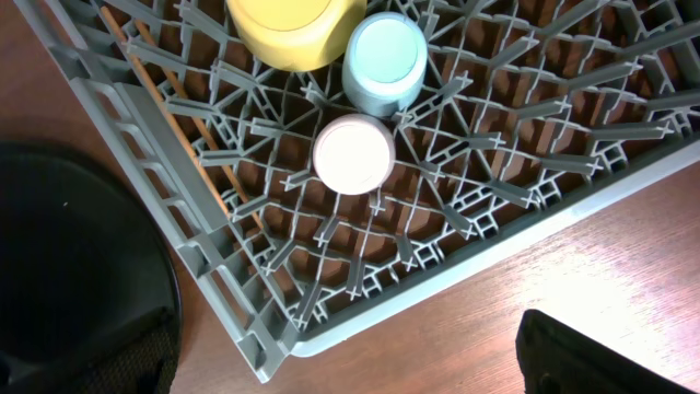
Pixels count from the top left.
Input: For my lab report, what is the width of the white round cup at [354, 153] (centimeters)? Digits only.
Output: 6.0
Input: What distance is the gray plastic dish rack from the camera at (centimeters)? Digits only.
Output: 34.8
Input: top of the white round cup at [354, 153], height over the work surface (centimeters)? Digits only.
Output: 10.9
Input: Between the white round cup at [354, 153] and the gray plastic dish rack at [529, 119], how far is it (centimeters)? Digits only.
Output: 19.8
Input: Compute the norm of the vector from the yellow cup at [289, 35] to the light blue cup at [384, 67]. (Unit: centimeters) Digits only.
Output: 7.9
